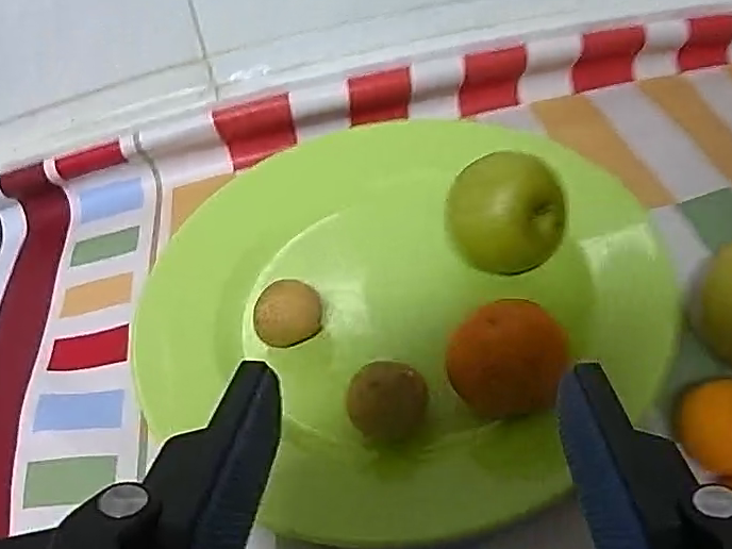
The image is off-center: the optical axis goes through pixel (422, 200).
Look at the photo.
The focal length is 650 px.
Relative to the camera, where is the green apple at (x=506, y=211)? Axes are x right, y down, z forward; units are mm.
Answer:
[34, 0, 249]
